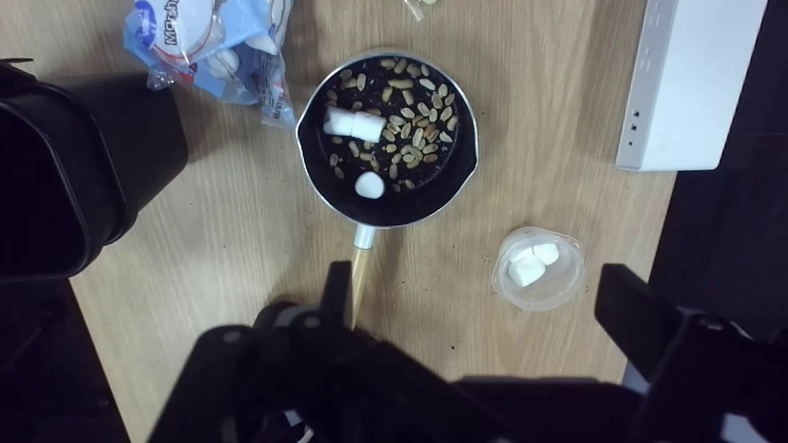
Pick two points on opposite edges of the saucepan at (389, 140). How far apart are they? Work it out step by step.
Real size ≈ 17.6 cm
Edge pixels: (346, 61), (430, 215)
Apparent size = √((430 - 346)² + (215 - 61)²) = 175 px
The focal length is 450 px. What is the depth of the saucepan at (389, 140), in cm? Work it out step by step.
Depth = focal length · real size / apparent size = 450 · 17.6 / 175 = 45.3 cm
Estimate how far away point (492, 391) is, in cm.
9.0
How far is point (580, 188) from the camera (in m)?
0.515
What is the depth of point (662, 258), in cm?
142.3
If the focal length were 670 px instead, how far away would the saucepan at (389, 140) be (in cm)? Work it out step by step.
Depth = focal length · real size / apparent size = 670 · 17.6 / 175 = 67.4 cm
